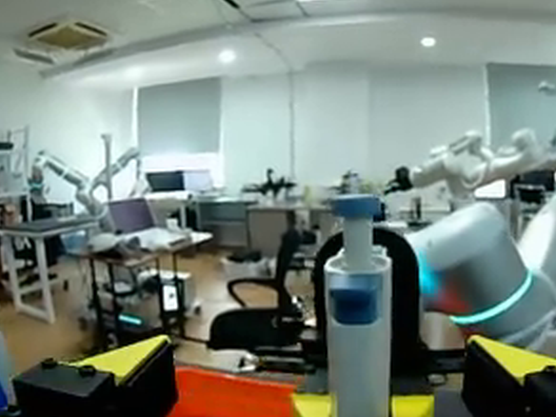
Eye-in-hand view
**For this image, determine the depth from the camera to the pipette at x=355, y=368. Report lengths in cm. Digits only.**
13.6

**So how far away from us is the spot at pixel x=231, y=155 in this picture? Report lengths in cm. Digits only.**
546.1

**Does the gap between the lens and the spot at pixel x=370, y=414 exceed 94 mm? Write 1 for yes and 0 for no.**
1

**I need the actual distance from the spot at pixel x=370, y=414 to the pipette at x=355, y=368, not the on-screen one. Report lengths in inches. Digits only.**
0.9

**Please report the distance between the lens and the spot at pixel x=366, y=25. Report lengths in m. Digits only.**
3.529

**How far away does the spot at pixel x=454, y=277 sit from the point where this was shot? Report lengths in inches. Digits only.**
14.1

